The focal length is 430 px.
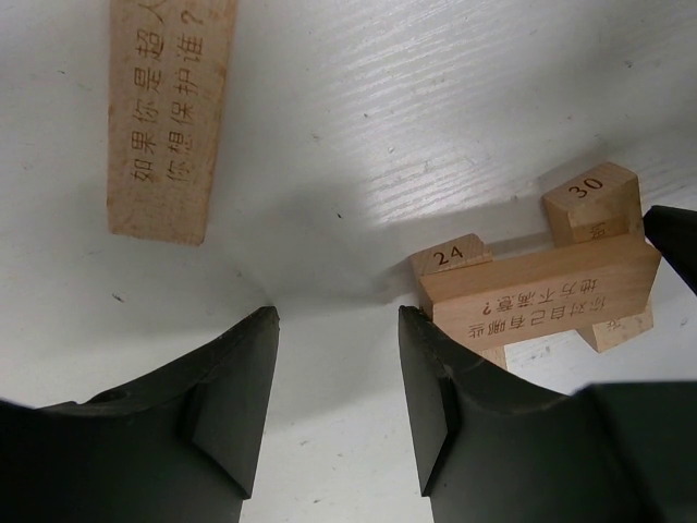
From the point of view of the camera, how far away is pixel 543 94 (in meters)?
0.126

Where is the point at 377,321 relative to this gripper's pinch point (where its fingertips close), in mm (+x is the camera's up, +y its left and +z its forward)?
(-4, -16, 12)

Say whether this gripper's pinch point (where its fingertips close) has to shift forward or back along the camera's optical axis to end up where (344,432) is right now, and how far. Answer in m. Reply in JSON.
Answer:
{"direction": "forward", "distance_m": 0.043}

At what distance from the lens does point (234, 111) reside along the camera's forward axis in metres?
0.113

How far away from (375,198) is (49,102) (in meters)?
0.089

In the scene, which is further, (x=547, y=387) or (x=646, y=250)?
(x=547, y=387)

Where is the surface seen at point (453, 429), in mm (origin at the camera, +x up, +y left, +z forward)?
(-27, -17, 70)

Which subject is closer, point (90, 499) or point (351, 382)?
point (90, 499)

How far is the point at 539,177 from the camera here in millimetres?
141

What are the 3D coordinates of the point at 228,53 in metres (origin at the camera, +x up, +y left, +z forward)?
(0.048, 0.027, 0.094)

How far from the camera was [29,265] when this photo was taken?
0.125 meters

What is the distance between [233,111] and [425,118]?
0.177ft

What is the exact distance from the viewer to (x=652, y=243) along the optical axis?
0.468 feet

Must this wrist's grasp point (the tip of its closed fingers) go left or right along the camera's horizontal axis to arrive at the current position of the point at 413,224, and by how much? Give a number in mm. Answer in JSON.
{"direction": "right", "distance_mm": 26}

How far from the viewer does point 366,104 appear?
118 mm

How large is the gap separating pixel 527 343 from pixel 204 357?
140mm

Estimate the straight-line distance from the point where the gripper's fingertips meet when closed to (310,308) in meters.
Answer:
0.009

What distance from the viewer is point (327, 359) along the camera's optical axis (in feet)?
0.546

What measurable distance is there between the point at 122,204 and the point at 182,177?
0.017m

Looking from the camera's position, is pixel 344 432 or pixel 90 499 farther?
pixel 344 432

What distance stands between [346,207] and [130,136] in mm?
62

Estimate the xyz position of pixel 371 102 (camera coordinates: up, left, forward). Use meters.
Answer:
(0.046, -0.006, 0.118)

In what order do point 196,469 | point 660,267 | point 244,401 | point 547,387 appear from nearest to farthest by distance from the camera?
point 196,469 < point 244,401 < point 660,267 < point 547,387

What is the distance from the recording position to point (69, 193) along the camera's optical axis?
116 millimetres

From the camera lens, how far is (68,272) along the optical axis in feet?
0.421

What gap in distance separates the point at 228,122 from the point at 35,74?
0.147ft

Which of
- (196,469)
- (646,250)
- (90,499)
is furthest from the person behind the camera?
(646,250)
